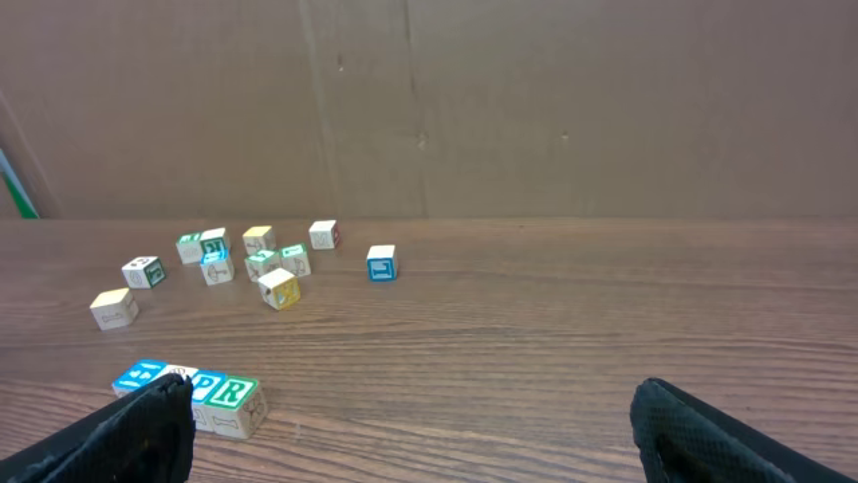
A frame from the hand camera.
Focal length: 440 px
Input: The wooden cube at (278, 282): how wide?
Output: Maybe 4.0 cm.
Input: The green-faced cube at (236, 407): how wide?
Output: Maybe 4.7 cm.
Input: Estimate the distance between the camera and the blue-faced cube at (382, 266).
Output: The depth is 49.2 cm.
